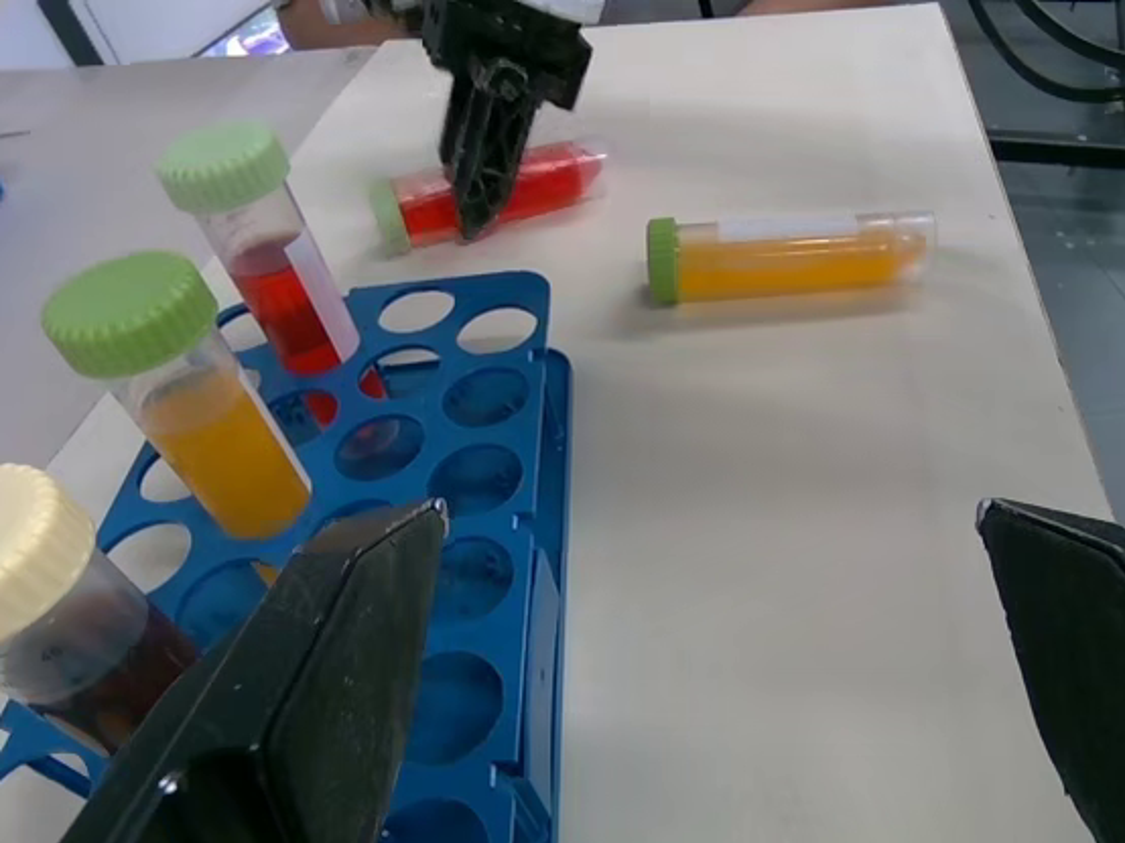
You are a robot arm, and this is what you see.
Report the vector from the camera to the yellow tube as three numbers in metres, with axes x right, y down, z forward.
(0.051, -0.094, 0.324)
